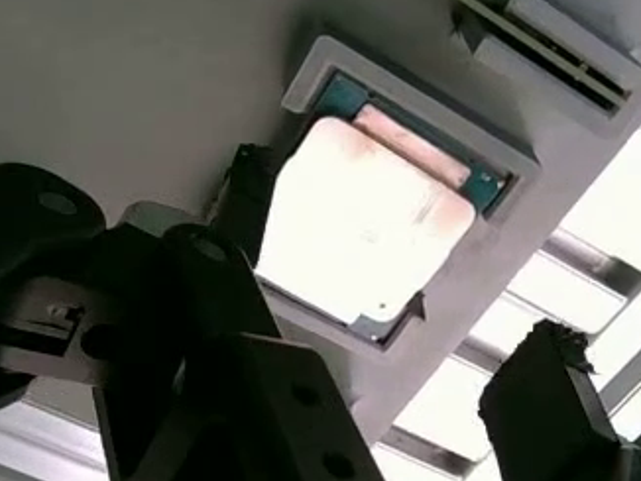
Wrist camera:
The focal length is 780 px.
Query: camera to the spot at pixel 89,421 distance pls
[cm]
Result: 23.6 cm.
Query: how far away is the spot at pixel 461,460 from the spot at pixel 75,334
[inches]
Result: 6.8 in.
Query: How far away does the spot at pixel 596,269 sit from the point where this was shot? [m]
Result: 0.210 m.
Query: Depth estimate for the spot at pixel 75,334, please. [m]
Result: 0.101 m.
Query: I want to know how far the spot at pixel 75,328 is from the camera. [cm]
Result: 10.1 cm.
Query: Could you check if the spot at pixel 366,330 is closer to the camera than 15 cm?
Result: No.
